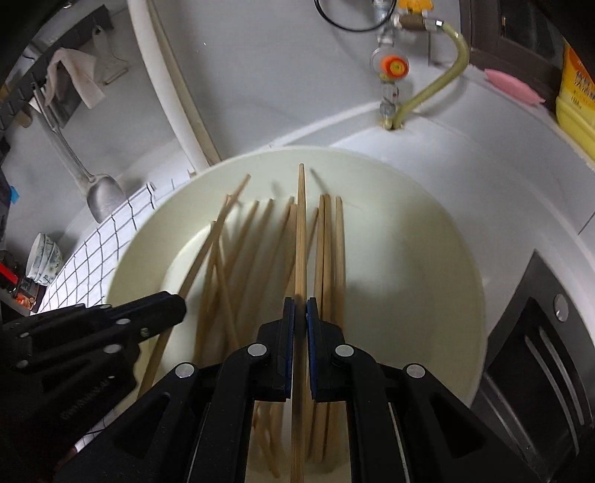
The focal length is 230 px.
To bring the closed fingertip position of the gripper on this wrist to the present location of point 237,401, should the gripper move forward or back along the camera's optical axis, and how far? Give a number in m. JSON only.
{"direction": "back", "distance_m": 0.075}

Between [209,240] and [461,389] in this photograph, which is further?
[209,240]

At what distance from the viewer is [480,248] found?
7.75 inches

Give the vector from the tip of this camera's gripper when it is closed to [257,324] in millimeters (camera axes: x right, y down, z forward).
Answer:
(-34, 20, 44)

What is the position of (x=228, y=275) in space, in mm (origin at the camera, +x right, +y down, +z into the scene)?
(-63, 20, 199)

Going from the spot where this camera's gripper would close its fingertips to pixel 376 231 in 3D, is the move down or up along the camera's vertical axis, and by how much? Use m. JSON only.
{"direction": "up", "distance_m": 0.057}

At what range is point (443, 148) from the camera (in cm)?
28.4

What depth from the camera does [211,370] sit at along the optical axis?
0.238 ft

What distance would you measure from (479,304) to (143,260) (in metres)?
0.277

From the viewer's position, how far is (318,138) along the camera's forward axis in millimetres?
306

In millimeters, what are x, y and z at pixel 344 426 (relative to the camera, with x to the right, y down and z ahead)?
(31, 117, 119)

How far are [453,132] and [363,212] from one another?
0.232 metres

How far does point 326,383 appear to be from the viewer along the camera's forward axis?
0.069m

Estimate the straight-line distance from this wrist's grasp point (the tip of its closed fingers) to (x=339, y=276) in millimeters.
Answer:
62

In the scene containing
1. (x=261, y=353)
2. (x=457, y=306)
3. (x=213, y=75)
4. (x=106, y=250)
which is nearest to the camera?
(x=261, y=353)

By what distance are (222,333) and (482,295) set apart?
0.188 metres

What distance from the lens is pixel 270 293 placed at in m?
0.187

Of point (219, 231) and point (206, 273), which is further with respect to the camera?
point (219, 231)

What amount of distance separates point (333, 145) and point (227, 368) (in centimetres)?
34.1

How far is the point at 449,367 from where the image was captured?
10.8 centimetres

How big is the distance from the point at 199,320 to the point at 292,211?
0.443 ft

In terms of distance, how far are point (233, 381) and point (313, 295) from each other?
123mm

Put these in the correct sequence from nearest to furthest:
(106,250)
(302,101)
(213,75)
(213,75) < (302,101) < (106,250)

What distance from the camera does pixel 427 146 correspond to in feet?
0.982

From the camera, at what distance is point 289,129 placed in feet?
0.934

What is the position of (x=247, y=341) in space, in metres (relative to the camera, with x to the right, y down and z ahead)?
(-0.039, 0.068, 0.165)

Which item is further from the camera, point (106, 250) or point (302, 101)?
point (106, 250)
